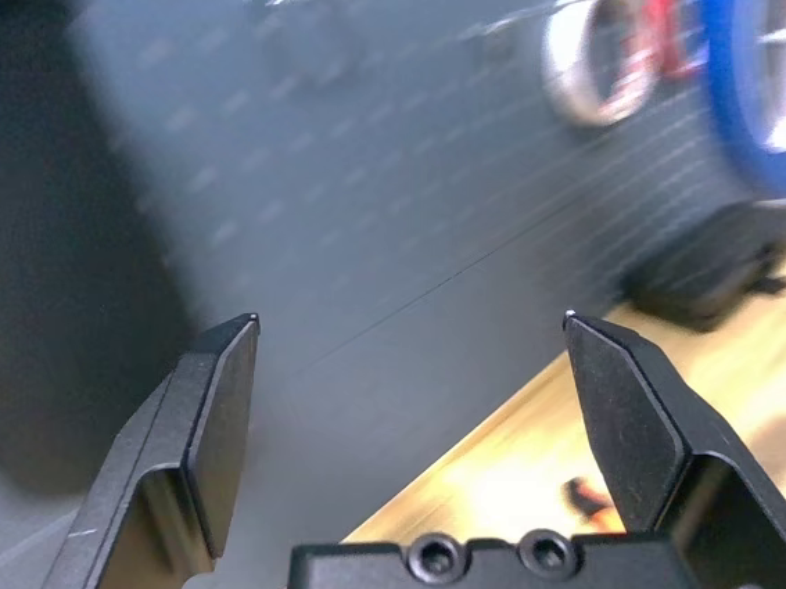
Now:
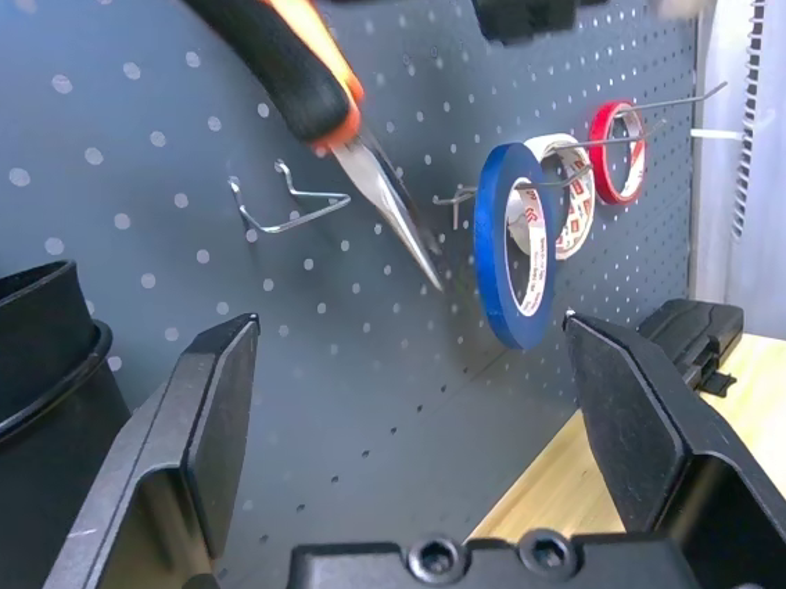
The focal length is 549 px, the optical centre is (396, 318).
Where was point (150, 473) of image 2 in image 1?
on the gripper
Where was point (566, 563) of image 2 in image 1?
on the gripper
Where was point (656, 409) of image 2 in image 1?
on the gripper
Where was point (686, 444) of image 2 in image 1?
on the gripper
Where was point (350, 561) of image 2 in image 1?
on the gripper
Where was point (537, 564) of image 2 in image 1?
on the gripper
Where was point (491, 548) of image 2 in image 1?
on the gripper
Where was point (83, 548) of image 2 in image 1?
on the gripper
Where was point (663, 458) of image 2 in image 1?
on the gripper
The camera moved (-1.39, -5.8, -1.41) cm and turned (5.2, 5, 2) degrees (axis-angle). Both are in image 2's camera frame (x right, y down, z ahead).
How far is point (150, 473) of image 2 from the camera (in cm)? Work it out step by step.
Same point in image 1: it moves with the camera, so can't triangulate
Estimated depth: about 7.6 cm
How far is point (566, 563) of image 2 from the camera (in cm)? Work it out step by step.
Same point in image 1: it moves with the camera, so can't triangulate
Estimated depth: about 5.9 cm
